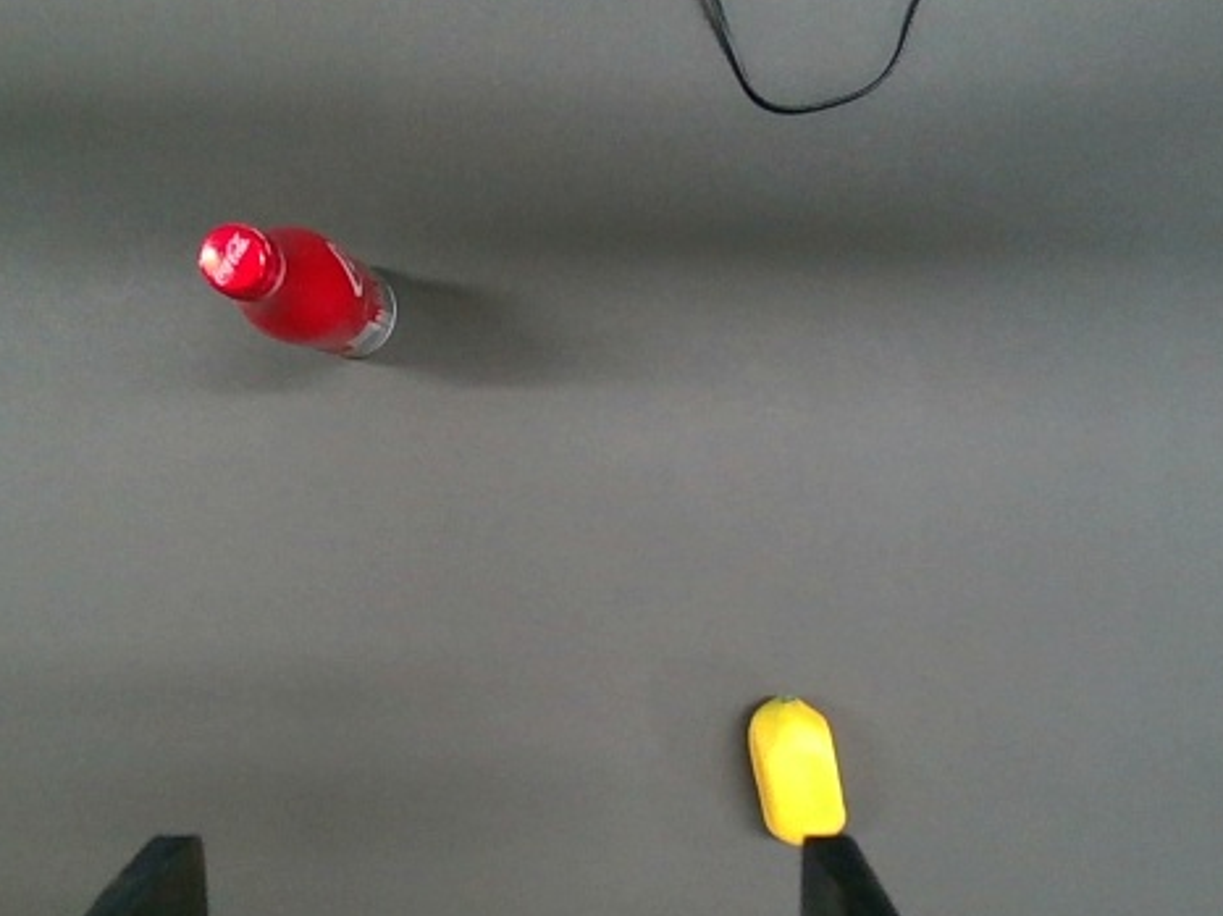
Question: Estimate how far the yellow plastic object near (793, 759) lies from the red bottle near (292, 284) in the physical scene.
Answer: roughly 36.8 centimetres

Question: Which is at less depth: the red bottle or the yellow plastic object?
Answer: Looks like the red bottle.

